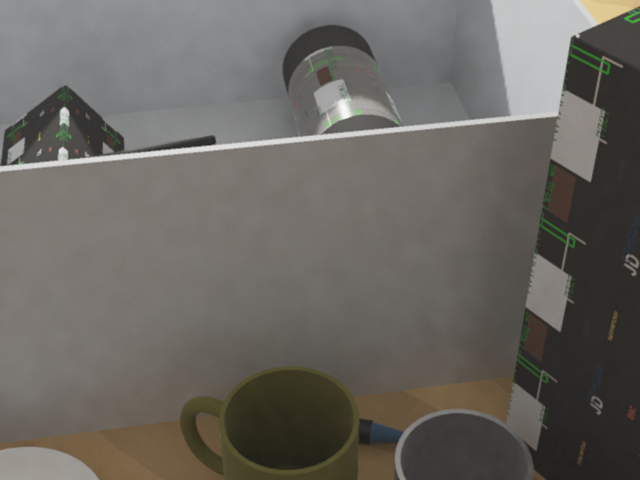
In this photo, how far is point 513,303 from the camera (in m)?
0.69

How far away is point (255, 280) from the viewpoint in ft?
2.10

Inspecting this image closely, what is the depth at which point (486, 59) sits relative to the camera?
918 mm

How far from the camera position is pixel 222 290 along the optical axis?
25.21 inches

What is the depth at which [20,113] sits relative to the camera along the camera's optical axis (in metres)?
0.98

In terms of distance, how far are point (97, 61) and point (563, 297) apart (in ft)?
1.82

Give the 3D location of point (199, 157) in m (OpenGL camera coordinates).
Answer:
(-0.067, 0.046, -0.575)

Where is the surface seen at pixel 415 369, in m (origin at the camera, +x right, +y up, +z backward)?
(0.066, -0.090, -0.717)

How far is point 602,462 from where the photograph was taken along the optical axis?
612 mm

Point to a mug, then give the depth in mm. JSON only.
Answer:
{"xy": [280, 428], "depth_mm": 649}

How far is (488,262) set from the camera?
0.66 m

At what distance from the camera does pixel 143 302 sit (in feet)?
2.08

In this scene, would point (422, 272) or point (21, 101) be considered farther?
point (21, 101)

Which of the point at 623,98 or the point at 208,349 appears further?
the point at 208,349

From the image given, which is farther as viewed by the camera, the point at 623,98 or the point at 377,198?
the point at 377,198

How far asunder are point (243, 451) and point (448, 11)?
0.53 m

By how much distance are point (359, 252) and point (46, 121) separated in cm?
33.0

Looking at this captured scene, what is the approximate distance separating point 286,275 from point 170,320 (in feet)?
0.26
